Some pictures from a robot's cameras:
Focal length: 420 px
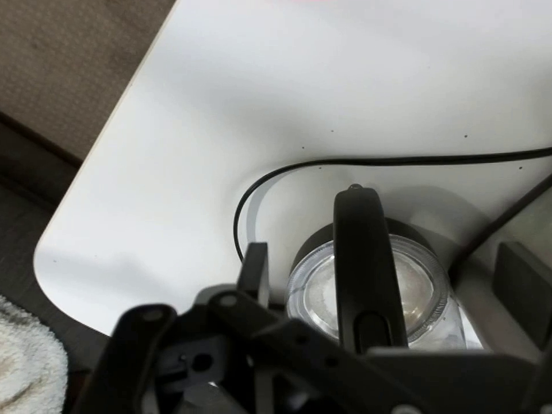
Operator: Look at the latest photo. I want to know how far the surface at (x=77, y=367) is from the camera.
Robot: 1.058 m
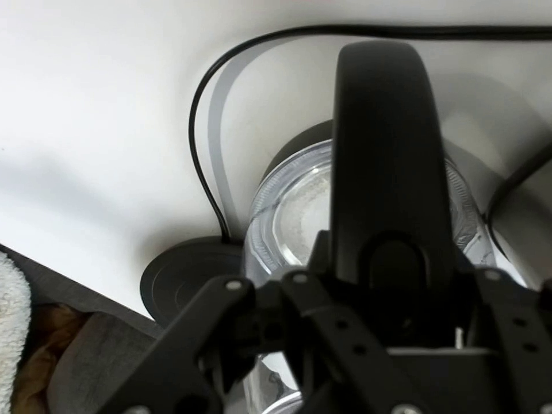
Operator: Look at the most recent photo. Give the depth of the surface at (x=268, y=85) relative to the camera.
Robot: 0.271 m
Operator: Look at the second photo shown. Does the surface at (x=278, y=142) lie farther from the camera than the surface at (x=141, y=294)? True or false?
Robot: False
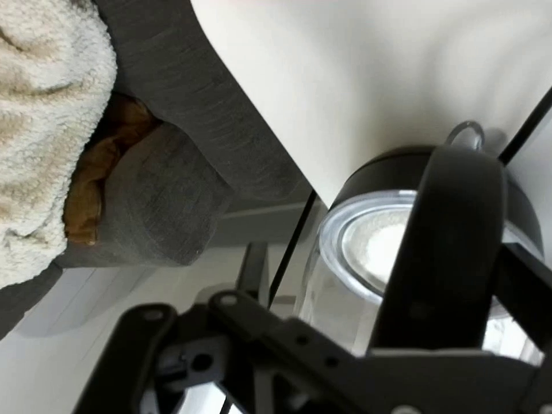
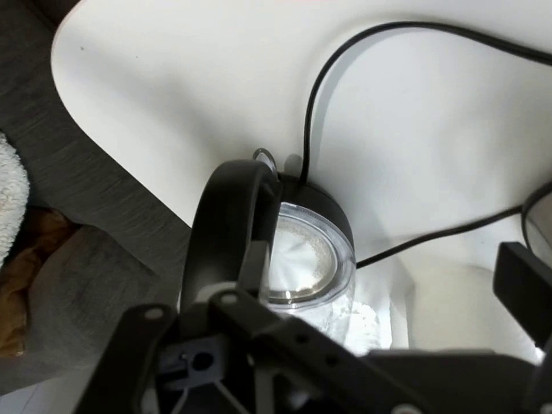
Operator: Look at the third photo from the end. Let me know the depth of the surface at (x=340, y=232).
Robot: 0.128 m
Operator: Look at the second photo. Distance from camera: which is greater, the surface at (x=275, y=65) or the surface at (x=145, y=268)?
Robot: The surface at (x=145, y=268)
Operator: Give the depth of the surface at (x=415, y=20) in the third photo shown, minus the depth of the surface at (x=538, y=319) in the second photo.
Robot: 0.129 m
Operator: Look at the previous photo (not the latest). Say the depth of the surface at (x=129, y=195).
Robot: 0.880 m
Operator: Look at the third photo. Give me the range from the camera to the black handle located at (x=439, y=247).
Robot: 0.152 m
